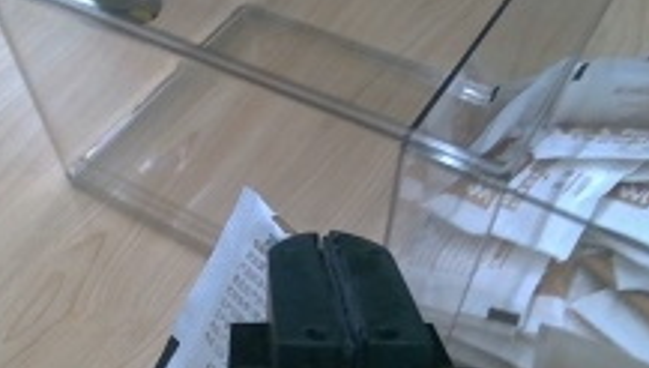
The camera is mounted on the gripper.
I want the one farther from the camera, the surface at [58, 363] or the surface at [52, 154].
In this photo, of the surface at [58, 363] and the surface at [52, 154], the more distant one is the surface at [52, 154].
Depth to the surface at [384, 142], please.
The surface at [384, 142] appears at a camera distance of 172 mm.
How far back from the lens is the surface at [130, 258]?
The camera is separated from the surface at [130, 258] by 269 mm.
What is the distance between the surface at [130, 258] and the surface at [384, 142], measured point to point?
Measured in 3D, the distance from the surface at [130, 258] to the surface at [384, 142] is 144 mm.
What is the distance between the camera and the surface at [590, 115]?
The camera is separated from the surface at [590, 115] by 260 mm.
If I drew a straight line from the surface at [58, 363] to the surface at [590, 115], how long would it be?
The straight-line distance between the surface at [58, 363] and the surface at [590, 115] is 224 mm.
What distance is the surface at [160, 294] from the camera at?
The surface at [160, 294] lies at roughly 258 mm from the camera.
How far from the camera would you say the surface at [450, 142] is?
In camera coordinates, the surface at [450, 142] has a depth of 167 mm.
